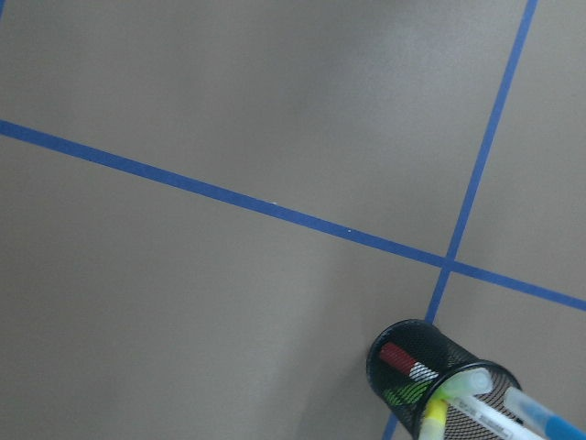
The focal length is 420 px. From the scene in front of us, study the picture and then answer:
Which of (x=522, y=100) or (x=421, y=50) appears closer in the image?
(x=421, y=50)

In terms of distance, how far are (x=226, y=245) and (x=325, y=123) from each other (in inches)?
5.05

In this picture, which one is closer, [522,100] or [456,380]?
[456,380]

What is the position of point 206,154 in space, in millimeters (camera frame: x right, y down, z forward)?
(-67, -52, 331)

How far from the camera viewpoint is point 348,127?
354 mm

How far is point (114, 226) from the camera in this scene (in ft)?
1.06

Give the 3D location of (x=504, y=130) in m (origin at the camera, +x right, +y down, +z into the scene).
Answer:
(0.193, -0.083, 0.387)

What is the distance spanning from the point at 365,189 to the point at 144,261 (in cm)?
19.1

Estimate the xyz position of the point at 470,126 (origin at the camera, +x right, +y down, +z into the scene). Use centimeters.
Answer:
(15.8, -8.5, 37.9)

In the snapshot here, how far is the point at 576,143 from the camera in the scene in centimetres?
40.6

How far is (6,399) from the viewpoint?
0.32 m

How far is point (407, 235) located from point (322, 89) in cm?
14.7

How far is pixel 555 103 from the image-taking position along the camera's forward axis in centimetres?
39.6

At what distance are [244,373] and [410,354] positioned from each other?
5.46 inches

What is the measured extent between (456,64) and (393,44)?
0.06 meters

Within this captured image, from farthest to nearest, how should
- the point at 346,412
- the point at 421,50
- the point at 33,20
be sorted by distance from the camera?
1. the point at 346,412
2. the point at 421,50
3. the point at 33,20

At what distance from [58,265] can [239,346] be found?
0.506 ft

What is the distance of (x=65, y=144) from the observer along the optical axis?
12.12 inches

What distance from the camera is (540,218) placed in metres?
0.41

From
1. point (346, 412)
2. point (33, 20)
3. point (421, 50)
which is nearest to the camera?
point (33, 20)

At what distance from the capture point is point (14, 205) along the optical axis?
305 millimetres

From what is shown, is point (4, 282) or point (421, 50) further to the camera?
point (421, 50)

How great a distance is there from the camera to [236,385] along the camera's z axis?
1.181ft
